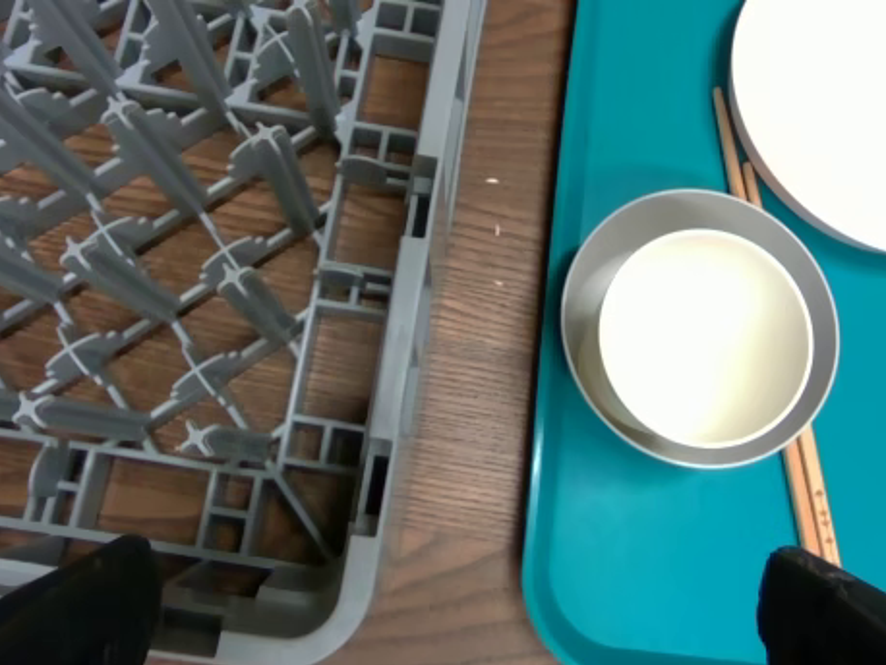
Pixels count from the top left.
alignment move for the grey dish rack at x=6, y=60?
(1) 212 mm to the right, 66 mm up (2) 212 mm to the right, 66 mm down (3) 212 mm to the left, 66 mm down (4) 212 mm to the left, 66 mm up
(4)
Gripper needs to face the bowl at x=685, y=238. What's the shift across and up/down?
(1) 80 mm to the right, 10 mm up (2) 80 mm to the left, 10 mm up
(1)
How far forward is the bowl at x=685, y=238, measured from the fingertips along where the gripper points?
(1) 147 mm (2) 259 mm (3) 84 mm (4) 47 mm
(1)
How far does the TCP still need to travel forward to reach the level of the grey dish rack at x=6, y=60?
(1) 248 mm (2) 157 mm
(1)
